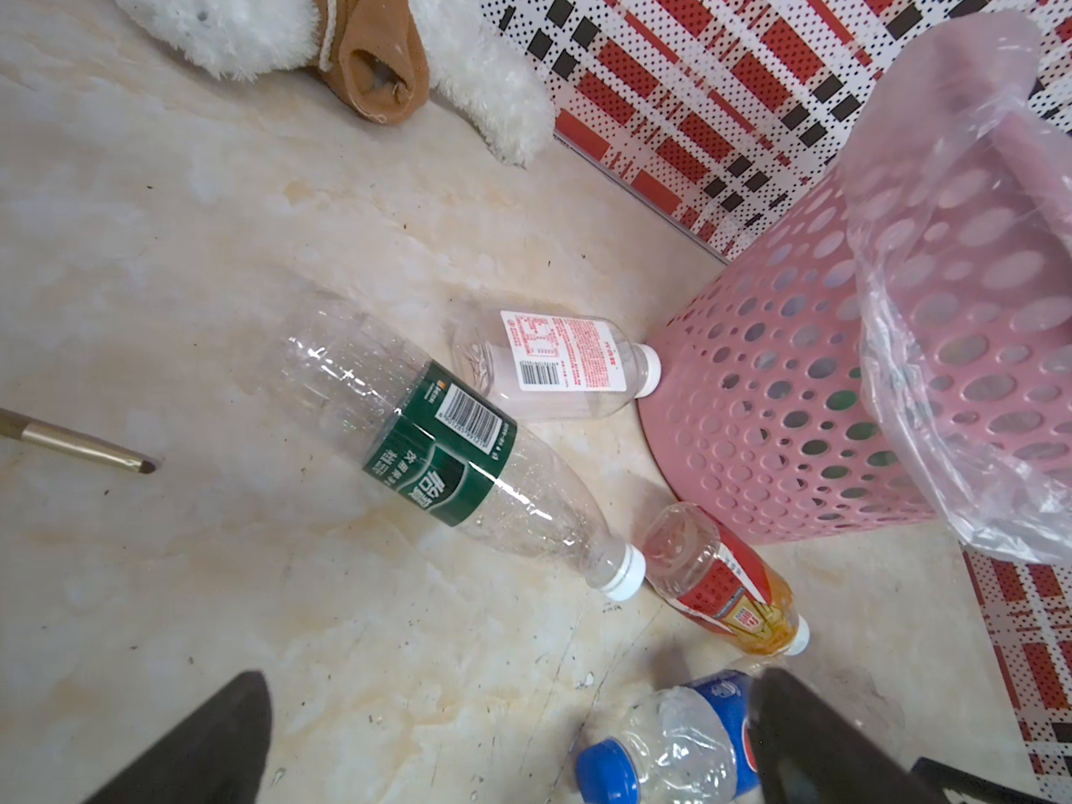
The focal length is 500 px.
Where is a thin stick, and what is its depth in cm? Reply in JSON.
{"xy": [4, 420], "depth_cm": 19.3}
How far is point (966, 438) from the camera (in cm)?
23.7
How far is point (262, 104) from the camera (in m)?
0.32
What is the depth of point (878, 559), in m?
0.52
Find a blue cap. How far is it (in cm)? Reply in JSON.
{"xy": [607, 779], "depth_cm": 24.3}
